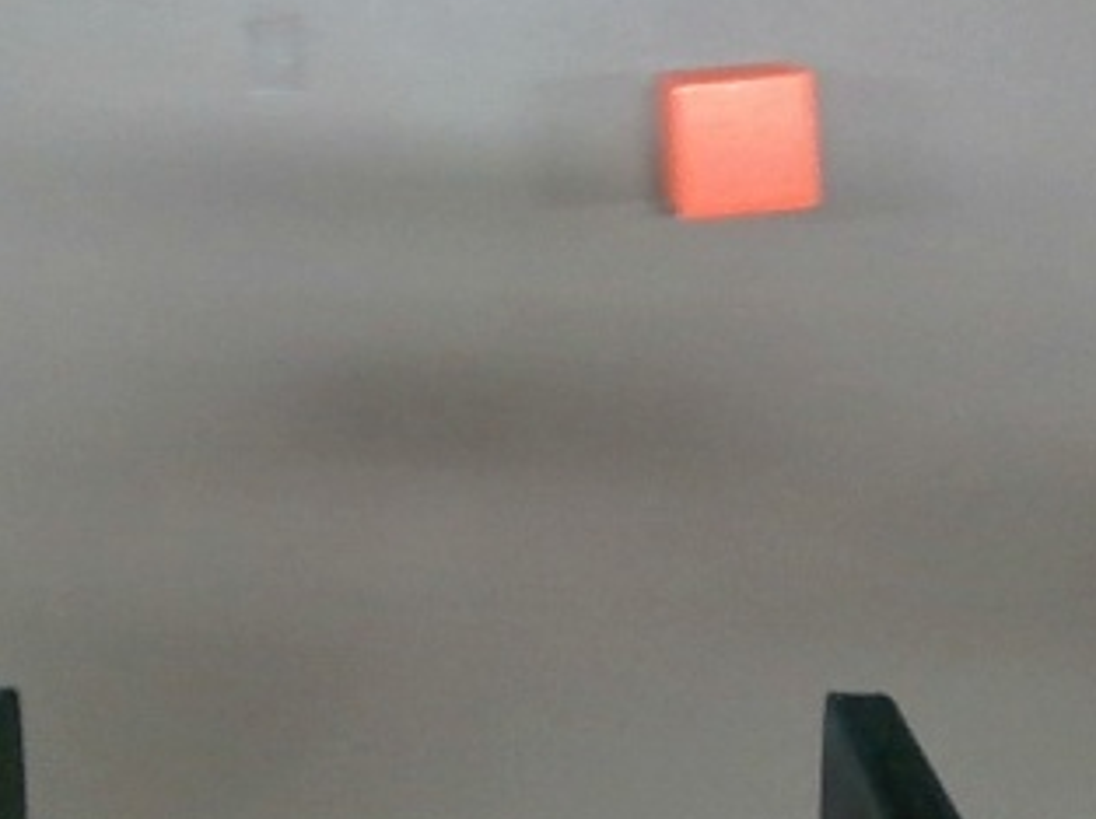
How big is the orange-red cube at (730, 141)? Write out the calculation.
True size ≈ 5.6 cm
Endpoints: (664, 146), (818, 136)
Size in the image = √((818 - 664)² + (146 - 136)²) = 154 px
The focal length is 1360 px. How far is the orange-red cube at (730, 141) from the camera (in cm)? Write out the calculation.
Depth = focal length · true size / size in the image = 1360 · 5.6 / 154 = 49.5 cm
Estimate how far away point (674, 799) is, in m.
0.582
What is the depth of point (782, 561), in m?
0.566
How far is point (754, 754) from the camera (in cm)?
57.9
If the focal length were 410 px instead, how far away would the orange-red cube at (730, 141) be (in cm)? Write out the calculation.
Depth = focal length · true size / size in the image = 410 · 5.6 / 154 = 14.9 cm
